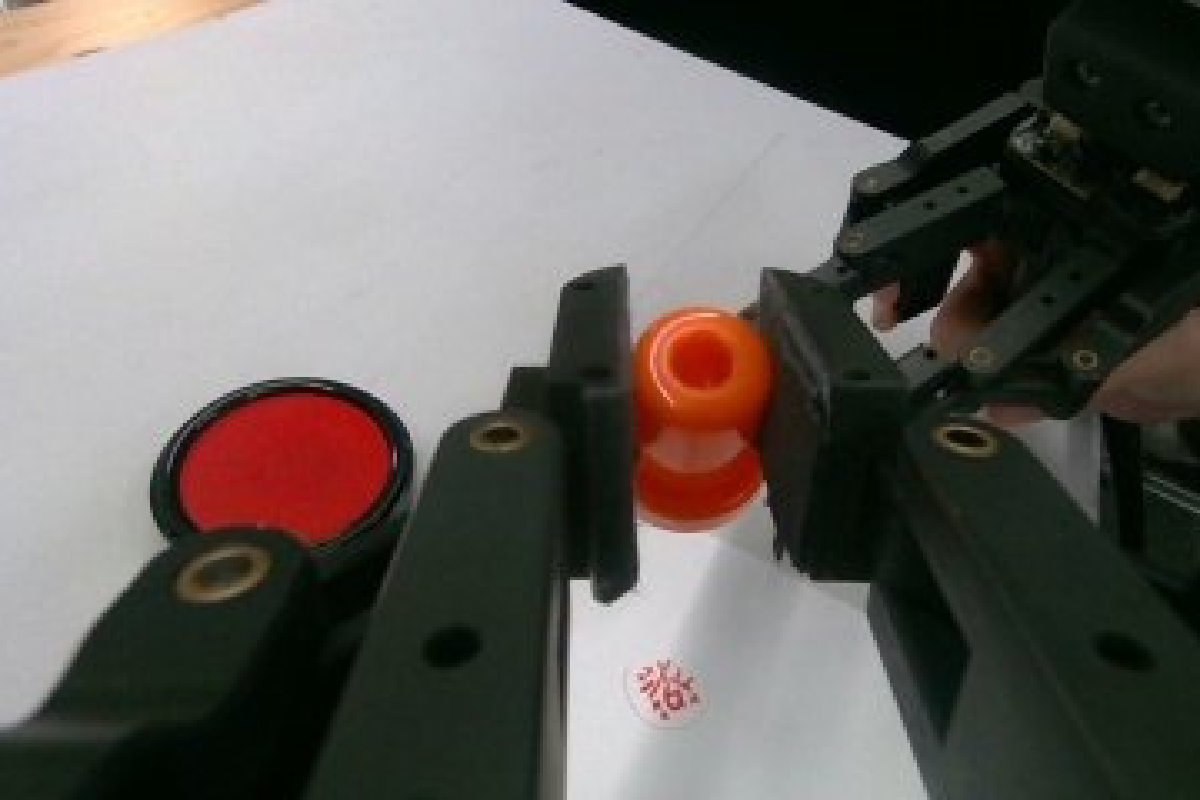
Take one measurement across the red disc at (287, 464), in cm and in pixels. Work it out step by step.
Actual span ≈ 5.5 cm
Edge pixels: (188, 452), (386, 477)
Span in pixels = √((386 − 188)² + (477 − 452)²) = 200 px
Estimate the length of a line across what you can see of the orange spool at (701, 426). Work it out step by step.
Actual span ≈ 3.2 cm
Edge pixels: (701, 308), (701, 528)
Span in pixels = 528 − 308 = 220 px
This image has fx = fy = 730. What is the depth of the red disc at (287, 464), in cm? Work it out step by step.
Distance from the camera = focal length × actual span ÷ span in pixels = 730 × 5.5 ÷ 200 = 20.1 cm
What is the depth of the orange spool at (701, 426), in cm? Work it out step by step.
Distance from the camera = focal length × actual span ÷ span in pixels = 730 × 3.2 ÷ 220 = 10.6 cm
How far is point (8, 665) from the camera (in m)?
0.169
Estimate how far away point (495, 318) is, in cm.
28.2
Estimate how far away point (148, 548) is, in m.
0.195
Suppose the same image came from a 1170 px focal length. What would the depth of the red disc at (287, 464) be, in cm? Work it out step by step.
Distance from the camera = focal length × actual span ÷ span in pixels = 1170 × 5.5 ÷ 200 = 32.2 cm
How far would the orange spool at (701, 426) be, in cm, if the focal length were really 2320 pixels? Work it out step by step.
Distance from the camera = focal length × actual span ÷ span in pixels = 2320 × 3.2 ÷ 220 = 33.7 cm
